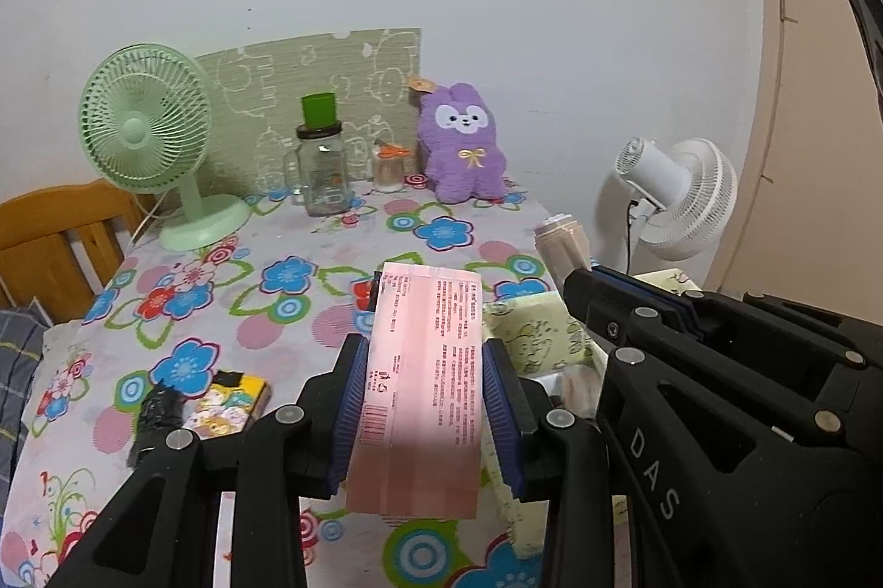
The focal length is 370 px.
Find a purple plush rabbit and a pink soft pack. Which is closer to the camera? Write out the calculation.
Purple plush rabbit: pixel (465, 144), depth ≈ 58.5 cm
Pink soft pack: pixel (425, 384), depth ≈ 11.2 cm
Depths: 11.2 < 58.5
Closer to the camera: pink soft pack
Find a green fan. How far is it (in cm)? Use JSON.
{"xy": [144, 129], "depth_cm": 36.1}
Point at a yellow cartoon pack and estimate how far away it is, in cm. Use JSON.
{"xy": [223, 408], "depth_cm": 25.1}
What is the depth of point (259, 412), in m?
0.270
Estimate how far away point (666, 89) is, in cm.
72.8
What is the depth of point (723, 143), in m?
0.848
